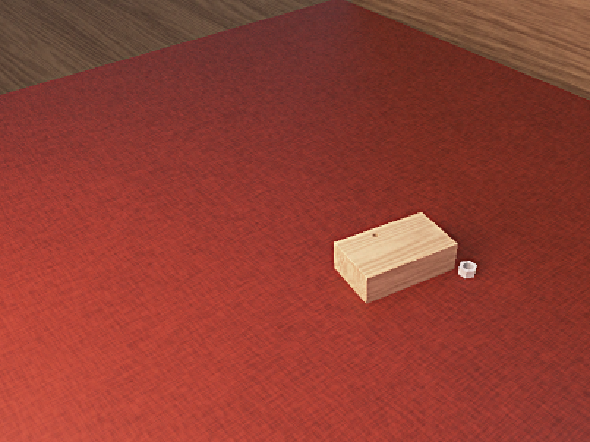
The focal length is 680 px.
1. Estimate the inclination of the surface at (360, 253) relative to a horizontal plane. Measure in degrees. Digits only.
0
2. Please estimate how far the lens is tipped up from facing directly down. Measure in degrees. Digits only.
54
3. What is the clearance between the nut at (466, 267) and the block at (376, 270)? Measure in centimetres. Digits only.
0.5
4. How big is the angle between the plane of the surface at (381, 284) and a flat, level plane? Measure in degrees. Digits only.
90
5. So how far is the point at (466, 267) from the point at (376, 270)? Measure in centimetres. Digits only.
10.3
